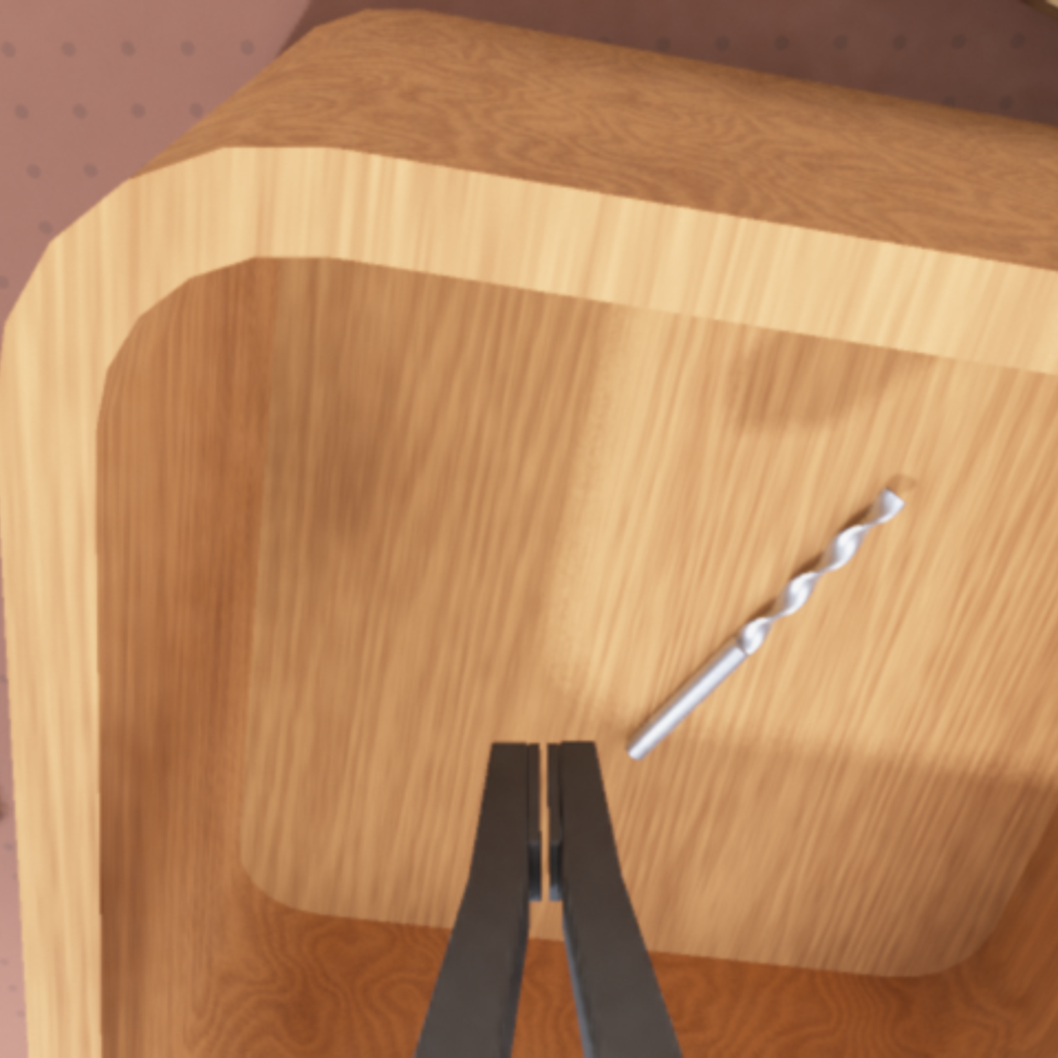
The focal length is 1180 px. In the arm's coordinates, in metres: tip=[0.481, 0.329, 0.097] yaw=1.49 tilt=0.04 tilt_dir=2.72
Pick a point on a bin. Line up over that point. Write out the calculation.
Bin: pixel (594, 499)
Spot straight below the gripper: (537, 581)
Gap right in the picture ≈ 0.010 m
Gap up in the picture ≈ 0.015 m
Picture right, in the arm's axes = (cos(yaw), sin(yaw)) = (cos(1.49), sin(1.49)) = (0.081, 0.997)
Picture up, in the arm's axes = (-sin(yaw), cos(yaw)) = (-0.997, 0.081)
Move = gap right × picture right + gap up × picture up = 0.010 × (0.081, 0.997) + 0.015 × (-0.997, 0.081) = (-0.014, 0.011) m
Goal = tip + move = (0.481, 0.329) + (-0.014, 0.011) = (0.467, 0.340) m
Length of the move = √((-0.014)² + 0.011²) = 0.018 m
Lined up already (within 0.02 m)? 0.018 < 0.02, so yes
